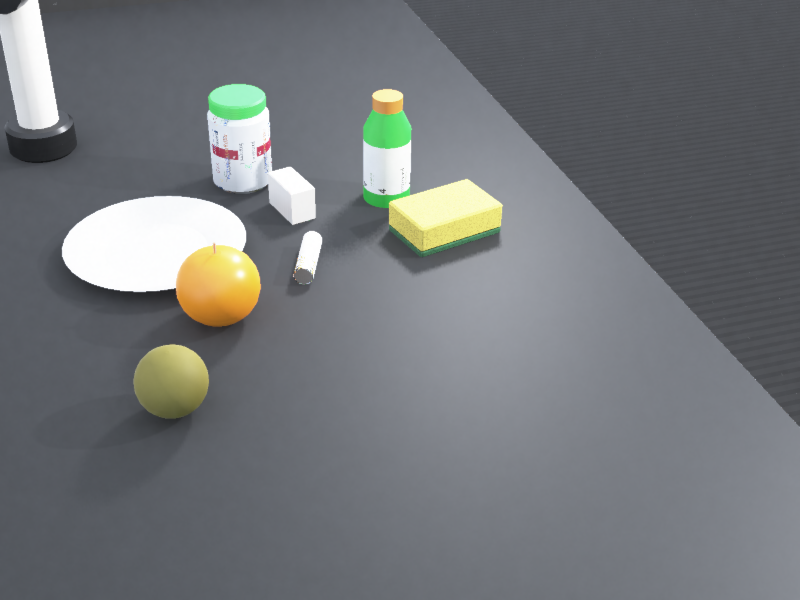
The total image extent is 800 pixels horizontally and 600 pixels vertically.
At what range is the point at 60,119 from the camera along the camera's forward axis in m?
1.189

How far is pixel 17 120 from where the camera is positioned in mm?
1185

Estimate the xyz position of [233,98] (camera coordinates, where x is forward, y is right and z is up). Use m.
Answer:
(1.087, -0.168, 0.203)

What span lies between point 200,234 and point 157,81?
39.0 cm

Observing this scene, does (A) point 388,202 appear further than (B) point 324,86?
No

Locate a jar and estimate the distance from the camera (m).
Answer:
(239,138), 1.087 m

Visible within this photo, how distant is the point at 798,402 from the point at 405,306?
57.76 inches

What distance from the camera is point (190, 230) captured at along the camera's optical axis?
3.481 feet

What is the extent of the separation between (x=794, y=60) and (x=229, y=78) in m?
2.814

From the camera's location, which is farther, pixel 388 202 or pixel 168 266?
pixel 388 202

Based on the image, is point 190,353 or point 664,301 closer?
point 190,353

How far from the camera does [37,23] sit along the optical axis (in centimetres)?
111.6

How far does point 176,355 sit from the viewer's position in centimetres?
81.3

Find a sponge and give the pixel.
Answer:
(444, 217)

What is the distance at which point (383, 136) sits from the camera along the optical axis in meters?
1.067

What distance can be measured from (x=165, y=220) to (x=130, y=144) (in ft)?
0.621

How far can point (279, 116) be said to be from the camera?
1.286m

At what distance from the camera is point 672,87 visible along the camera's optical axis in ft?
11.342

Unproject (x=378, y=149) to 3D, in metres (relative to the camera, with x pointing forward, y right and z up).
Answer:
(1.075, -0.021, 0.150)
